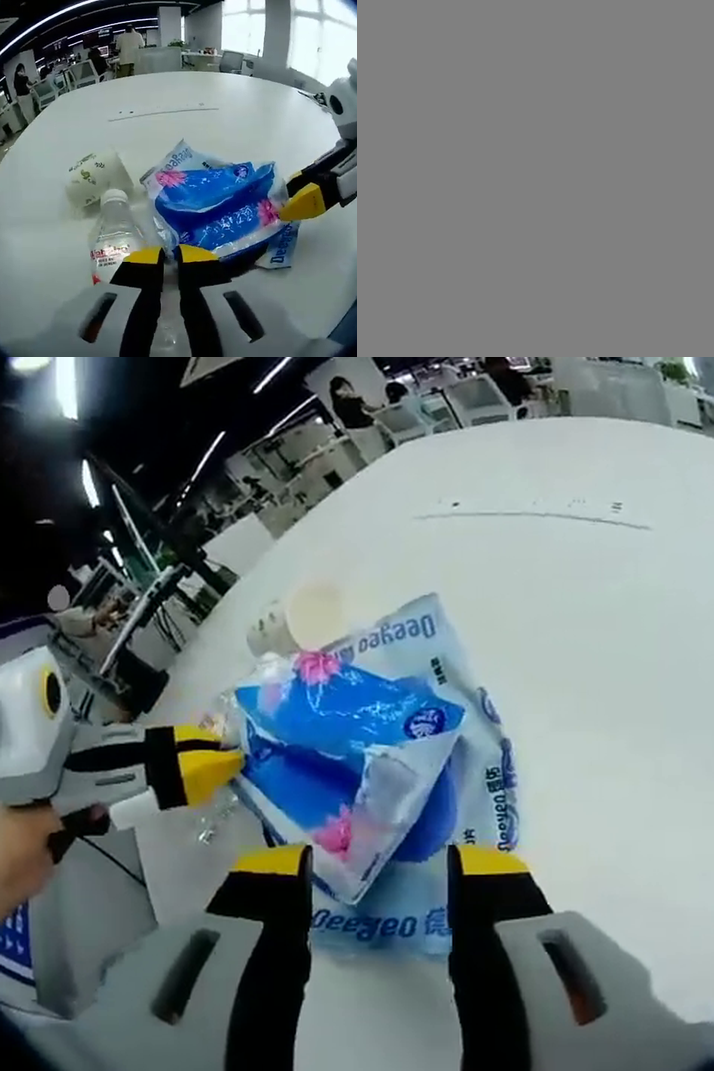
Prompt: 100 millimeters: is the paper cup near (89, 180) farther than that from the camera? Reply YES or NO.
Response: YES

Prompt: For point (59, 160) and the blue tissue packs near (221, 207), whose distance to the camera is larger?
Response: point (59, 160)

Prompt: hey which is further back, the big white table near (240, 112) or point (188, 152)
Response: the big white table near (240, 112)

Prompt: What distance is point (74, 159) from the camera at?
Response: approximately 261 millimeters

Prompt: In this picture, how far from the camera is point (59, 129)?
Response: approximately 356 millimeters

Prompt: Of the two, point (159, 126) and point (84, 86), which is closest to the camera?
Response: point (159, 126)

